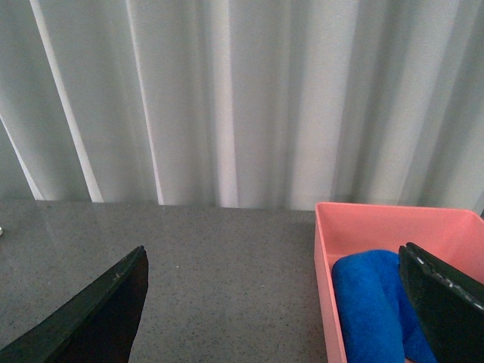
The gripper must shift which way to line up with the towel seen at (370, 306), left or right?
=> Going by the photo, right.
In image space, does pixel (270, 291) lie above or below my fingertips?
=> Pixel (270, 291) appears below the fingertips in the picture.
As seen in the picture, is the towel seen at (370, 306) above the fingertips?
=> No.
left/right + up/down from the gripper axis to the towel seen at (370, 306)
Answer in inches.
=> Move the gripper 5.3 inches to the right and 8.4 inches down.
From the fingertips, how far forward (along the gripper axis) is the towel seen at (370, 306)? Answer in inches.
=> About 5.7 inches along the axis.
